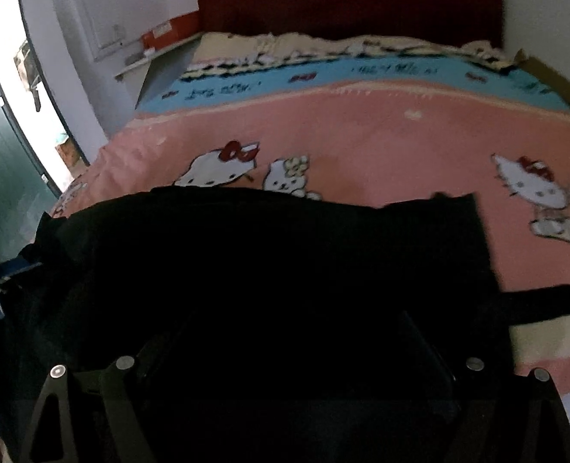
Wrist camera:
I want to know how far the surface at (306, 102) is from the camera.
approximately 538 millimeters

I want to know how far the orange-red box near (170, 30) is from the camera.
approximately 892 millimeters

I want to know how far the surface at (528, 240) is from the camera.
approximately 229 millimeters

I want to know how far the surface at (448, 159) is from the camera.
approximately 349 millimeters

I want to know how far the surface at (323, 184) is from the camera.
approximately 354 millimeters

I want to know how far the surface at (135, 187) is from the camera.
approximately 426 millimeters

